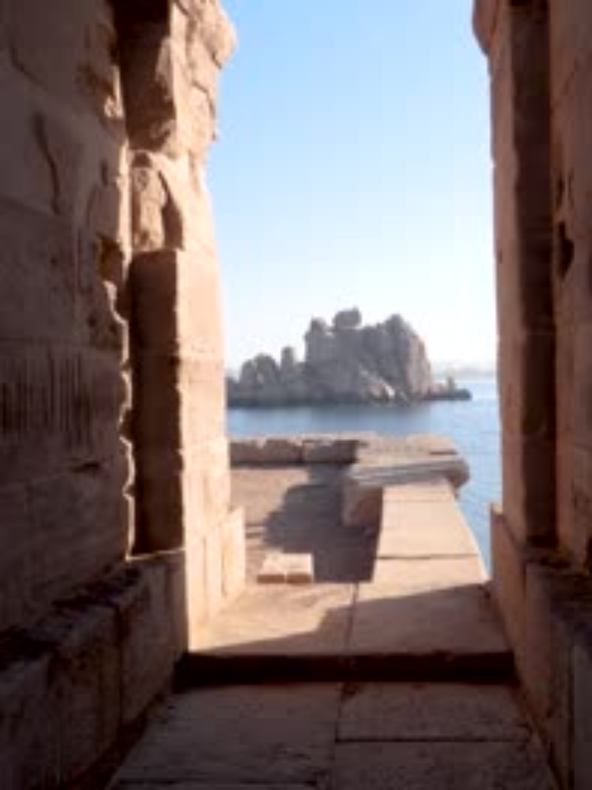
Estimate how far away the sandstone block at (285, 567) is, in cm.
519.5
